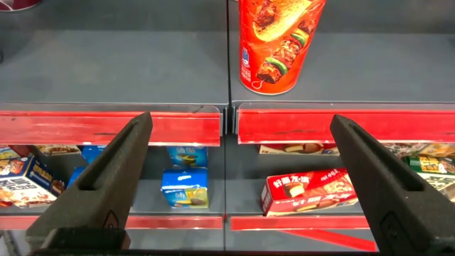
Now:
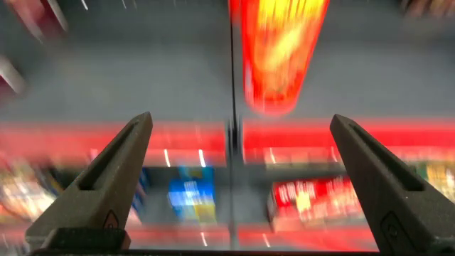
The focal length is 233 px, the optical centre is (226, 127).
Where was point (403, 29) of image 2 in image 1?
[405, 12]
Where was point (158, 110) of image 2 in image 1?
[147, 93]
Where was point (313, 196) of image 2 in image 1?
[305, 182]
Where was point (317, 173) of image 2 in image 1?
[312, 161]
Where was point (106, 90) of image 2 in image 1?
[90, 71]
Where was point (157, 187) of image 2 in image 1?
[148, 174]
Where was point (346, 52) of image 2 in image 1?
[346, 34]
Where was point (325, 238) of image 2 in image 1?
[316, 223]
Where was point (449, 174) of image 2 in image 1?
[439, 161]
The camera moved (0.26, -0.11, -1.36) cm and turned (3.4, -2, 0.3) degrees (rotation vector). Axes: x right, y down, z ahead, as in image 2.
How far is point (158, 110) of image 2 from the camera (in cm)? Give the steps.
Same point in image 1: (147, 93)
Lens distortion: small
With the camera's turn undone = (147, 93) rotated by (-3.4, 2, -0.3) degrees = (156, 108)
Parallax in x = 156 - 158 = -2 px, too small to triangulate
Estimated depth ≈ 26.9 cm
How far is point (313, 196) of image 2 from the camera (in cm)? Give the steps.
Same point in image 1: (305, 182)
Lens distortion: small
With the camera's turn undone = (305, 182) rotated by (-3.4, 2, -0.3) degrees = (316, 197)
Parallax in x = 316 - 313 = 3 px, too small to triangulate
Estimated depth ≈ 49.1 cm
